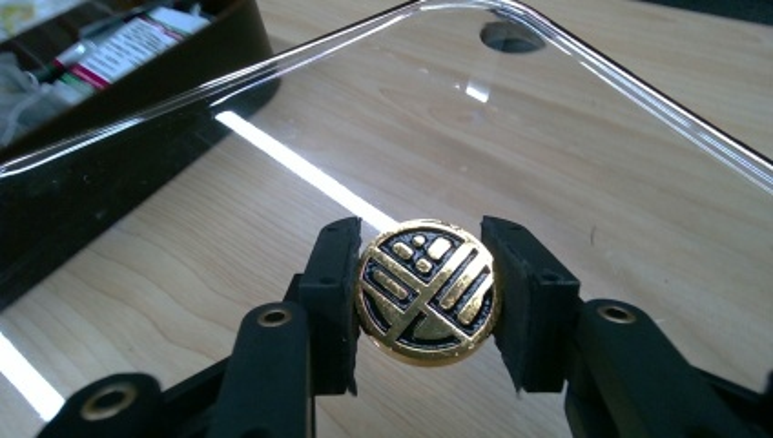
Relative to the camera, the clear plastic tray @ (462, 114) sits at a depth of 10 in.
